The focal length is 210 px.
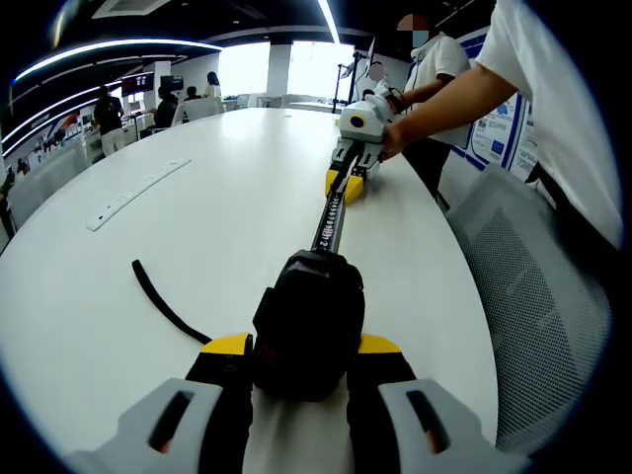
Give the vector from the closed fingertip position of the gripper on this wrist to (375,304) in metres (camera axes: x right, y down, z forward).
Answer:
(0.060, 0.002, 0.071)

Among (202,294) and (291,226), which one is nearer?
(202,294)

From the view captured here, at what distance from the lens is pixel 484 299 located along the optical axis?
0.715ft

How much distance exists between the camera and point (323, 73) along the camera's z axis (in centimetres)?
410.2

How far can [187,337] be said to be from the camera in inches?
5.41

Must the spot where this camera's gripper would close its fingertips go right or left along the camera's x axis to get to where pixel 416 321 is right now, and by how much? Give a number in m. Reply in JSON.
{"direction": "right", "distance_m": 0.101}

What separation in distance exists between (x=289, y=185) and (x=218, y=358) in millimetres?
316

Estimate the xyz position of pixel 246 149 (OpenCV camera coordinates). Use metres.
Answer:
(-0.170, -0.247, 0.504)

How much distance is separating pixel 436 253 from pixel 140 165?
0.72m

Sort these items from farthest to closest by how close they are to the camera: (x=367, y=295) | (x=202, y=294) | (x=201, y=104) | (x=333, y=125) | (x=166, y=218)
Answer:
(x=201, y=104) > (x=333, y=125) > (x=166, y=218) > (x=367, y=295) > (x=202, y=294)

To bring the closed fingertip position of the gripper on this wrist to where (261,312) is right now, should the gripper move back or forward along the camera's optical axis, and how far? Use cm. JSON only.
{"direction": "back", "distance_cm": 3.0}

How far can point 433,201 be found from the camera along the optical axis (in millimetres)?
390

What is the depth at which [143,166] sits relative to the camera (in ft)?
1.34

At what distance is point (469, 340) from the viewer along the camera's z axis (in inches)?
6.03

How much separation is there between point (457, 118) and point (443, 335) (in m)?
0.39

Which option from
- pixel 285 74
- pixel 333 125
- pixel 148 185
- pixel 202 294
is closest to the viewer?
pixel 202 294

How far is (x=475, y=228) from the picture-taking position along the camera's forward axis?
0.28 meters

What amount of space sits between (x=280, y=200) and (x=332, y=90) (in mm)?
5593

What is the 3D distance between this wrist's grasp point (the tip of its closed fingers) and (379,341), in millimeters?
39

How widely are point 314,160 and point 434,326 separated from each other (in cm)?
43.1

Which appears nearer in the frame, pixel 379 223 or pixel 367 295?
pixel 367 295

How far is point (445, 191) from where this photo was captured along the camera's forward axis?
6.604 ft

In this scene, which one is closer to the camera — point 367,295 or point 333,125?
point 367,295

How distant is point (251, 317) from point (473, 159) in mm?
2281

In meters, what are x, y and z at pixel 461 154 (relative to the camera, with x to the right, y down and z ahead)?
(1.667, -0.951, 1.685)

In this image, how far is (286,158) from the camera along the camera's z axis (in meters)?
0.47

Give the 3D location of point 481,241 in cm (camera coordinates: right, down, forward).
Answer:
(28.4, 0.0, 25.7)
